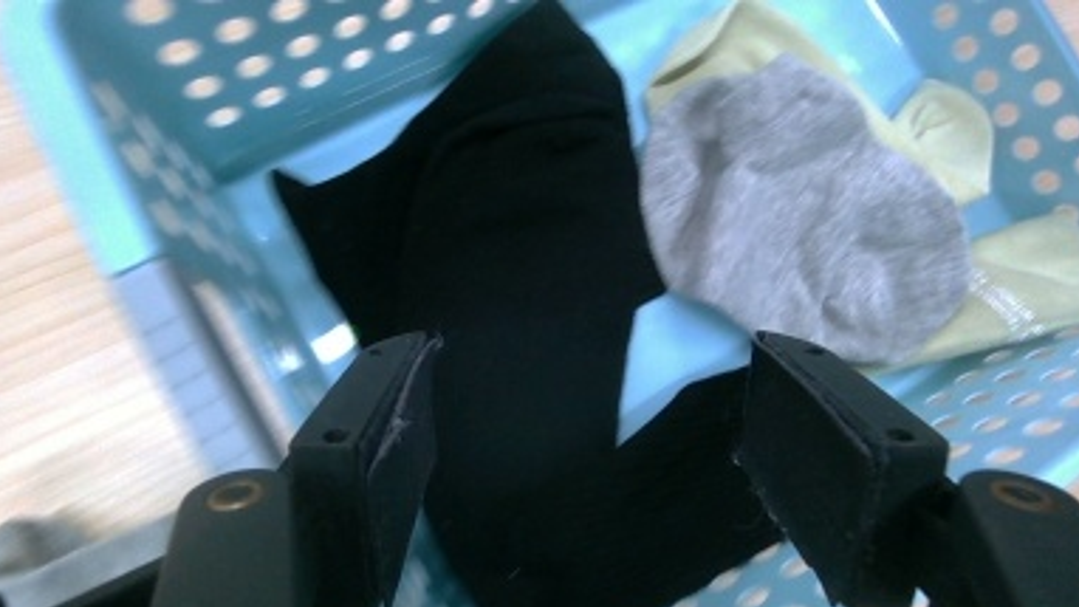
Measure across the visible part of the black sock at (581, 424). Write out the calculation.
Actual span ~ 17.4 cm
Endpoints: (433, 101), (664, 604)
Span in pixels = sqrt((664 - 433)**2 + (604 - 101)**2) = 554 px
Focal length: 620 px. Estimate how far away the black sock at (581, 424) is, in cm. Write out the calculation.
Distance from the camera = focal length * actual span / span in pixels = 620 * 17.4 / 554 = 19.5 cm
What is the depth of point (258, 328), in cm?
15.7
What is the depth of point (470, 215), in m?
0.198
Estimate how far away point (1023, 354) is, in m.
0.208
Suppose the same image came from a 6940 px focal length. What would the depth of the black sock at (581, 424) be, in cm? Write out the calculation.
Distance from the camera = focal length * actual span / span in pixels = 6940 * 17.4 / 554 = 218.0 cm
